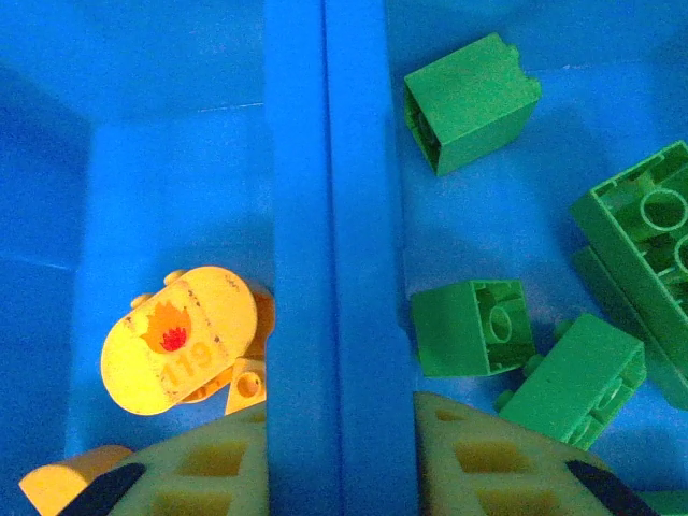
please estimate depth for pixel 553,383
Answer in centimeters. 12.1 cm
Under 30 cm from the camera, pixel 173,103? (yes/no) yes
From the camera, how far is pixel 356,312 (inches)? 2.5 in
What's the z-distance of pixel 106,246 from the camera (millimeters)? 193 mm
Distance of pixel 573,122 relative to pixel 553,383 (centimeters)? 11.3 cm
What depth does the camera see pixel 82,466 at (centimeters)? 15.2 cm
